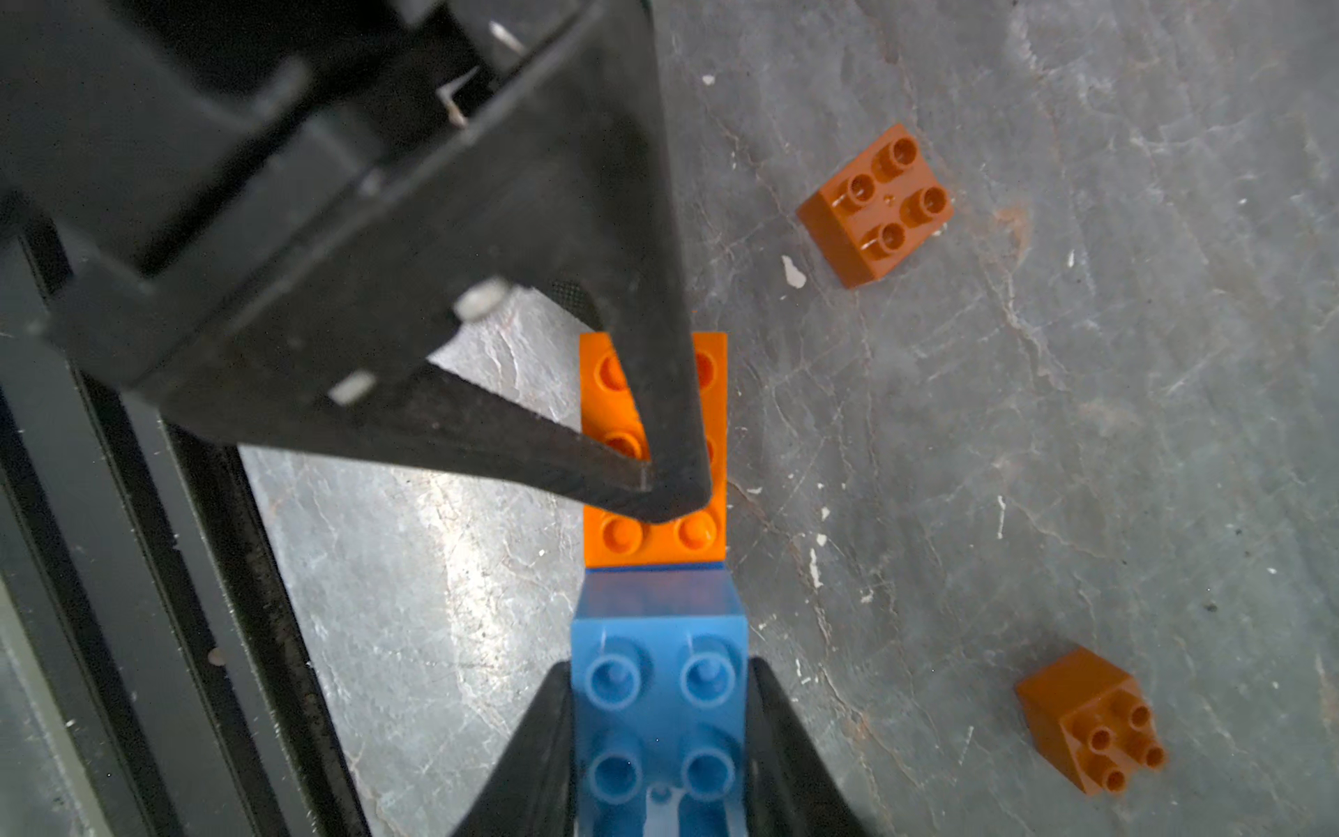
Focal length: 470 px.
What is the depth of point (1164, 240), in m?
0.17
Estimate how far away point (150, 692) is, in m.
0.15
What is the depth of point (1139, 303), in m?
0.17
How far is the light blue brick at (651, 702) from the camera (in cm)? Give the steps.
Actual size ~ 3.0 cm
Edges: (575, 702), (745, 702)
Size in the image = 745 - 575 = 170 px
Depth = focal length * actual size / size in the image = 470 * 3.0 / 170 = 8.3 cm
